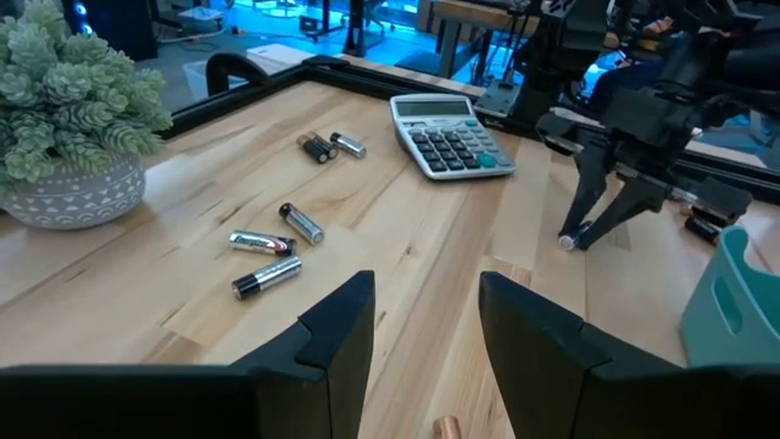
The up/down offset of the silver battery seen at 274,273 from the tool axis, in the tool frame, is 0.074 m down.
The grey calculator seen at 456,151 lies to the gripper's right.
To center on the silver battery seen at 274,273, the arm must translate left.
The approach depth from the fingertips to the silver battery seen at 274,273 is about 0.156 m.
